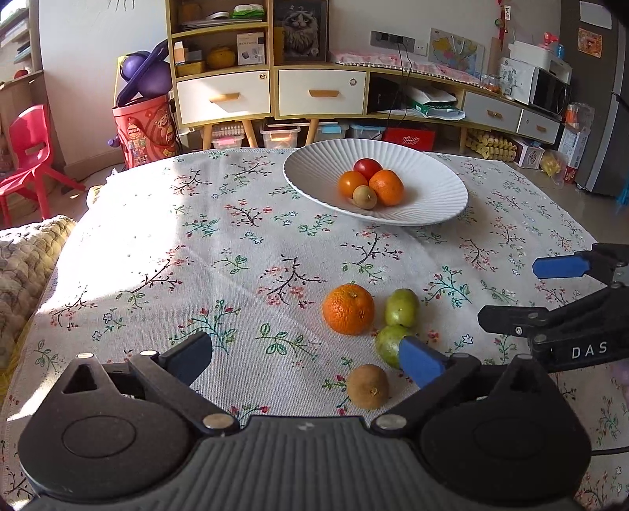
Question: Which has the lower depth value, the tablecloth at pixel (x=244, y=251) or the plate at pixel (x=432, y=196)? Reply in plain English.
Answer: Between the tablecloth at pixel (x=244, y=251) and the plate at pixel (x=432, y=196), the one that comes first in depth is the tablecloth.

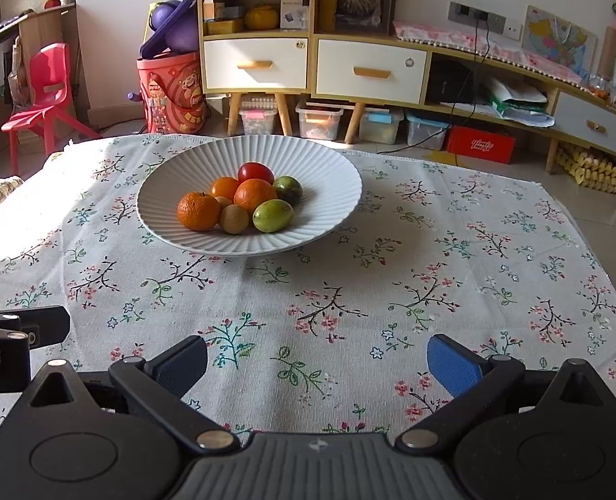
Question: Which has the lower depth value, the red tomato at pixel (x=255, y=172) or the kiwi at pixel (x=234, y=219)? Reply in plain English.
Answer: Between the red tomato at pixel (x=255, y=172) and the kiwi at pixel (x=234, y=219), the one that comes first in depth is the kiwi.

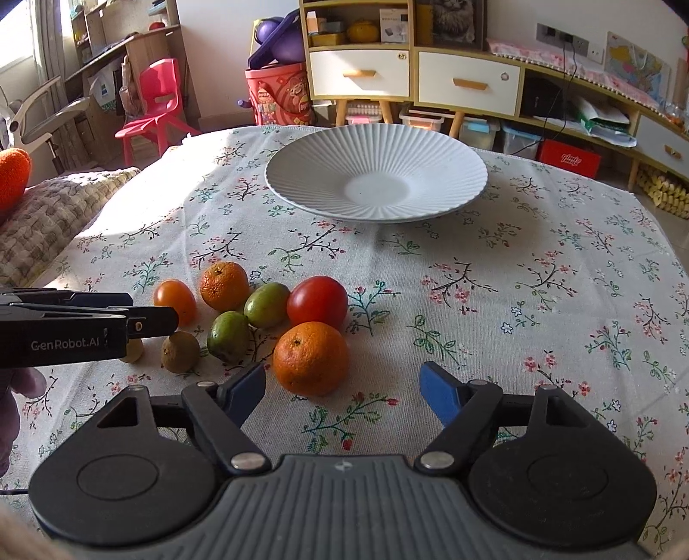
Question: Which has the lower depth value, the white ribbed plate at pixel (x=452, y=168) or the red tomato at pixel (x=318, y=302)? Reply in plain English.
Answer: Between the white ribbed plate at pixel (x=452, y=168) and the red tomato at pixel (x=318, y=302), the one that comes first in depth is the red tomato.

